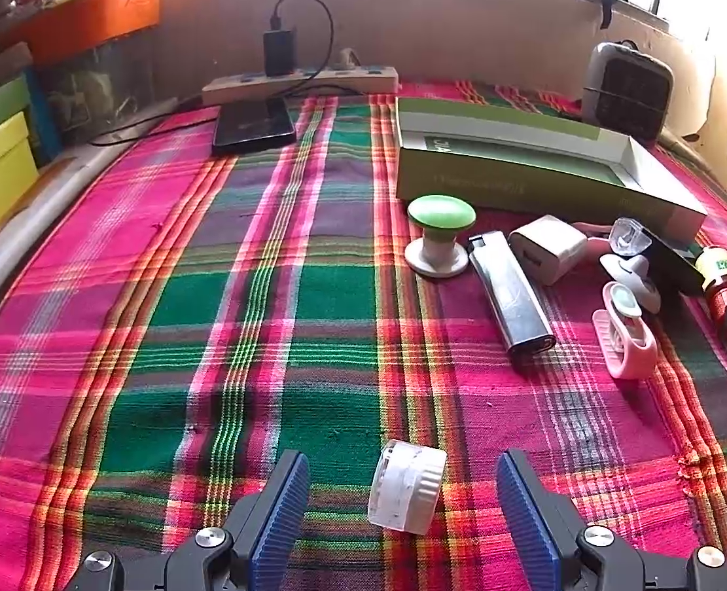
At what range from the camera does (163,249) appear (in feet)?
0.742

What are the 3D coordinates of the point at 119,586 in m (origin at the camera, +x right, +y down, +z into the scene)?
(-0.051, 0.054, 0.053)

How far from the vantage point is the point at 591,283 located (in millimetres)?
204

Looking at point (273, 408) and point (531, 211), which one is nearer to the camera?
point (273, 408)

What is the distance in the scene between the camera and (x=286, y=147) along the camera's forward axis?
326 millimetres

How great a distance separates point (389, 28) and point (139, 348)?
0.568m

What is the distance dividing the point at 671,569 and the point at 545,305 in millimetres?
151

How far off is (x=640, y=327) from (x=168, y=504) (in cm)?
21.0

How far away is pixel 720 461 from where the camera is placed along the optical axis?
0.117 meters

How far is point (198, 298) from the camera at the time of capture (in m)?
0.193

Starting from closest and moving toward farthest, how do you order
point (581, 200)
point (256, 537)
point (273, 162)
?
point (256, 537), point (581, 200), point (273, 162)

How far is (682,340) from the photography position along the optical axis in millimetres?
173

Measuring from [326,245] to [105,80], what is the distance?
0.471 meters

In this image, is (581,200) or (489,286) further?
(581,200)

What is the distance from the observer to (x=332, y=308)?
0.186 m

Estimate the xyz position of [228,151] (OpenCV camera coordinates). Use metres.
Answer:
(-0.118, -0.128, 0.324)

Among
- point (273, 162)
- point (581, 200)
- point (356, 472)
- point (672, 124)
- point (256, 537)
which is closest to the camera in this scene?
point (256, 537)

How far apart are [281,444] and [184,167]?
27.5 cm

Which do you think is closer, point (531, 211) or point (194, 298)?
point (194, 298)

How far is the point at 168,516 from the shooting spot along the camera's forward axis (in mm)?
113

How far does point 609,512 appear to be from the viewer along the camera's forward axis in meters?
0.110

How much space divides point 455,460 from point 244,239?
0.554 feet

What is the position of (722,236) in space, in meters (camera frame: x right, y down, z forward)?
(0.340, -0.074, 0.273)
